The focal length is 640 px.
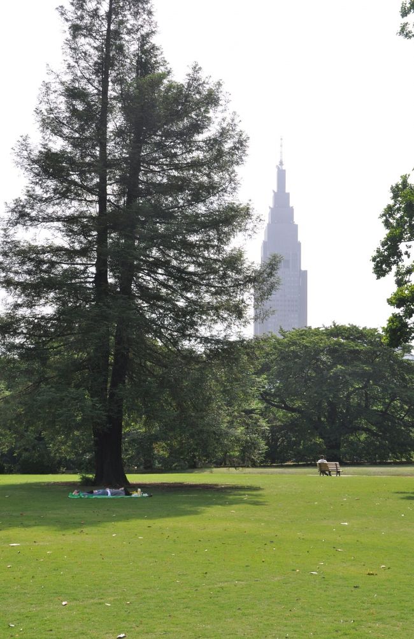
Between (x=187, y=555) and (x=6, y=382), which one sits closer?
(x=187, y=555)

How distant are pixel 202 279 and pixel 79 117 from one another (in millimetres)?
8199

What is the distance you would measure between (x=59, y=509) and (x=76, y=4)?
22232mm

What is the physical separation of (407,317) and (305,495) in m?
7.90

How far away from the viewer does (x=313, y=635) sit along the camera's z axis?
19.3 ft

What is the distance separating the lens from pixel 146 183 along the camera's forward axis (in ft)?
89.4

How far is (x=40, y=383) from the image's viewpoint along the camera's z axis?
84.1ft

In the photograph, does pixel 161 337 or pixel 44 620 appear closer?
pixel 44 620

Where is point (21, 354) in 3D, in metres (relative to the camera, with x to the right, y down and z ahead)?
(-7.23, 1.36, 24.97)

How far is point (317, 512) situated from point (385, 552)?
17.4 feet

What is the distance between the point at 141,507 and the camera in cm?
1689

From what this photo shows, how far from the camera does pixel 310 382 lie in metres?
53.3

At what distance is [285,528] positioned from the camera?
12414 millimetres

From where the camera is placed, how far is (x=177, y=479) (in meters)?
31.5

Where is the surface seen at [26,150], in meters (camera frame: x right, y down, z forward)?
(-7.29, -6.81, 25.80)

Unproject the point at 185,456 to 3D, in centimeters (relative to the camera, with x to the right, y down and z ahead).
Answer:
(-94, 585, 2722)

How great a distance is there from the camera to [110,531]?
39.8 feet

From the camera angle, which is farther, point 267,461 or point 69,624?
point 267,461

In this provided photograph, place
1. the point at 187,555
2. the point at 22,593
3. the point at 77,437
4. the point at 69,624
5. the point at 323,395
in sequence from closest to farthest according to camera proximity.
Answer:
the point at 69,624
the point at 22,593
the point at 187,555
the point at 77,437
the point at 323,395

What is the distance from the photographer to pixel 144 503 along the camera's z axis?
59.0 feet

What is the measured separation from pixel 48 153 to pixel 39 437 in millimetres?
21466

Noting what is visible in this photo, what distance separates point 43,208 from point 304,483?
15.3 metres

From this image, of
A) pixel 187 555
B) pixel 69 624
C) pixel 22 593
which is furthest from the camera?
pixel 187 555
